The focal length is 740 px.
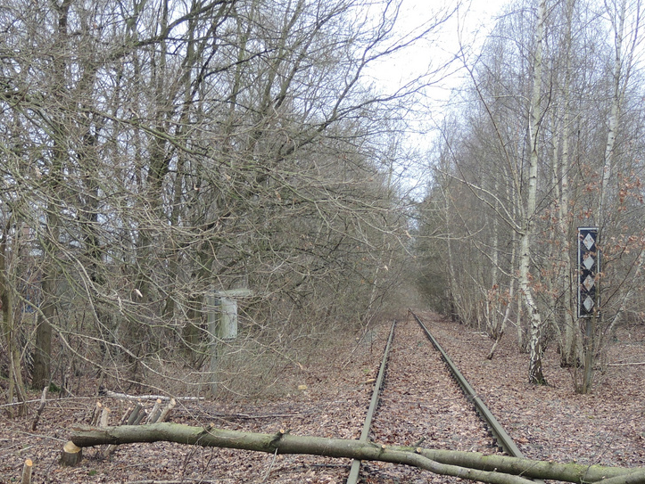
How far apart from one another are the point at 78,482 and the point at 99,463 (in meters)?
0.73

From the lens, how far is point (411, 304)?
64630 millimetres

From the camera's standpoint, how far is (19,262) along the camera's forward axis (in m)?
10.2

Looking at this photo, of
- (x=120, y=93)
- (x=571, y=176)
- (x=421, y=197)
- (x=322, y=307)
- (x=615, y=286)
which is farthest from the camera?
(x=421, y=197)

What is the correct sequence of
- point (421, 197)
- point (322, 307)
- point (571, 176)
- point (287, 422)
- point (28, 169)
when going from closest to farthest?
point (28, 169)
point (287, 422)
point (571, 176)
point (322, 307)
point (421, 197)

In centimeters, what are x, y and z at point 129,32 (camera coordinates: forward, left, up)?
(1395, 362, 388)

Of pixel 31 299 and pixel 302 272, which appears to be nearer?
pixel 31 299

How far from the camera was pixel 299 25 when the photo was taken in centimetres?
1606

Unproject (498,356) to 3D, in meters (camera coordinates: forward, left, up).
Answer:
(22.82, -5.36, -3.54)

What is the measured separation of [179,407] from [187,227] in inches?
149

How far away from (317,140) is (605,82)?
7.54 metres

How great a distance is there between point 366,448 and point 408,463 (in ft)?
1.58

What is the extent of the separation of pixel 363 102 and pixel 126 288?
9.24 metres

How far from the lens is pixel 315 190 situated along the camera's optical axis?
10913mm

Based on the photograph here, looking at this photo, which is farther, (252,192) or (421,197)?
(421,197)

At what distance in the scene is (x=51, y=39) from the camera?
8.64 metres

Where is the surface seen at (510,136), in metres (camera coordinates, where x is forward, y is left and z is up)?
(18.76, -4.56, 2.52)

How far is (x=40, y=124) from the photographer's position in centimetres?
680

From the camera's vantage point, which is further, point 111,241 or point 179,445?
point 179,445

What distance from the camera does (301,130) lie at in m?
14.0

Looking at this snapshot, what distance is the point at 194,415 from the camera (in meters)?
10.7

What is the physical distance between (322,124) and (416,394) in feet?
18.0

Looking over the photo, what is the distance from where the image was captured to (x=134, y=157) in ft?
28.2
